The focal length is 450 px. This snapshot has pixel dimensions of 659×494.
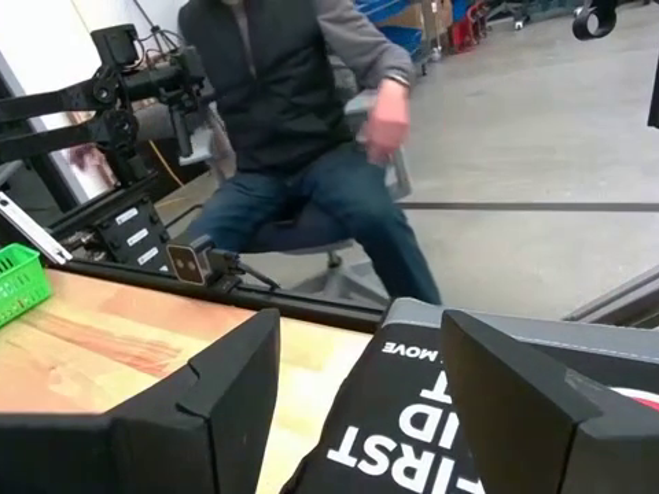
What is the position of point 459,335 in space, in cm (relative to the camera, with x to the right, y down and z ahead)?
(2.7, 1.9, 9.4)

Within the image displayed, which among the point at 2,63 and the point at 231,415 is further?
the point at 2,63

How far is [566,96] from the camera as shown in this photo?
94.33 inches

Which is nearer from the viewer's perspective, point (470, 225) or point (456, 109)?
point (470, 225)

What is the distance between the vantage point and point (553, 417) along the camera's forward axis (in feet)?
0.208

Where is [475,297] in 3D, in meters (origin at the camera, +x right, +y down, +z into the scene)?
(0.455, 0.157, 1.400)

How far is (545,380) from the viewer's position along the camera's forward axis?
7.0 cm

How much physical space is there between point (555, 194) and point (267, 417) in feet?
6.128

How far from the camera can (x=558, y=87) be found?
8.278 feet

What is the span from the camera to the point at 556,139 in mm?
2060

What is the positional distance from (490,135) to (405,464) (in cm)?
234.7

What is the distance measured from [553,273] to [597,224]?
293mm

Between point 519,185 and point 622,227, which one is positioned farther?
point 519,185

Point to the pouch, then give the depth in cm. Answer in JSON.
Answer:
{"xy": [422, 426], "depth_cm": 15.1}

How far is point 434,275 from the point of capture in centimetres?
153.3

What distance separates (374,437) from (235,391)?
101 mm

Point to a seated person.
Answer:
(284, 124)

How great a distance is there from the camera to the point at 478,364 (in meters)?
0.086

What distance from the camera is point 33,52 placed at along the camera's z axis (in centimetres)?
214.9
